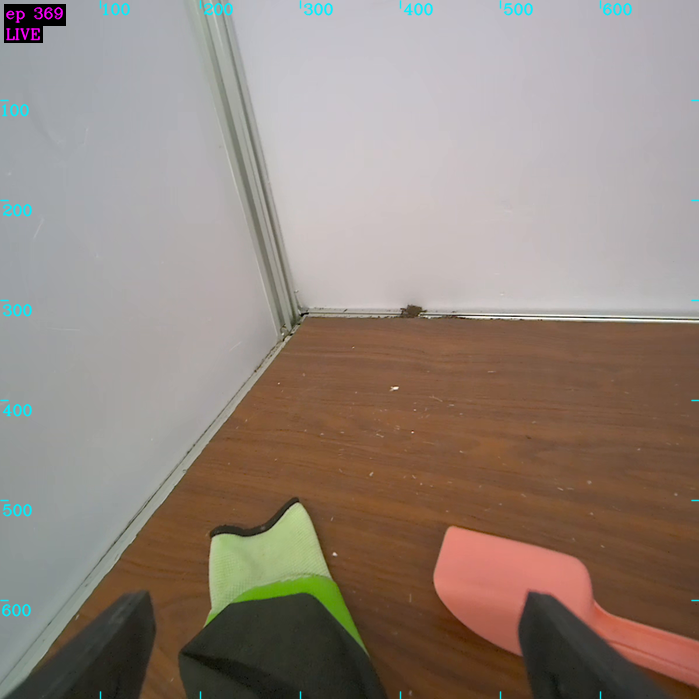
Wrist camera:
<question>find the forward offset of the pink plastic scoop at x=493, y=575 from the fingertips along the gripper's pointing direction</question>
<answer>8.1 centimetres</answer>
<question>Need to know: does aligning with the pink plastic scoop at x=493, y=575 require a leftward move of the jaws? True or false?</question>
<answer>false</answer>
